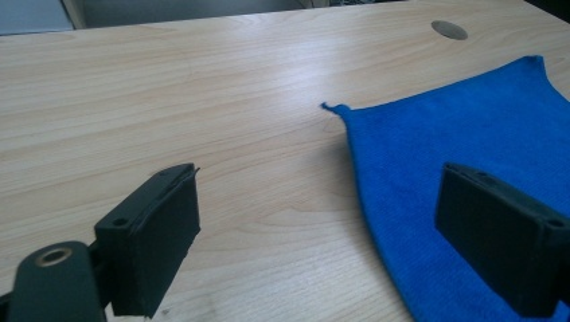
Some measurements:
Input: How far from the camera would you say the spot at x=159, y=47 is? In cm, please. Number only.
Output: 26.2
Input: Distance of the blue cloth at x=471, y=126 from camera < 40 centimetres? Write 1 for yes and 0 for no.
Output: 1
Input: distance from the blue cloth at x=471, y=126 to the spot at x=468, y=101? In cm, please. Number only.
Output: 3.4
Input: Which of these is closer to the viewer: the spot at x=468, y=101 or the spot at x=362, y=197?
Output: spot at x=362, y=197
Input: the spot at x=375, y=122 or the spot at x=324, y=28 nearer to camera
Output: spot at x=375, y=122
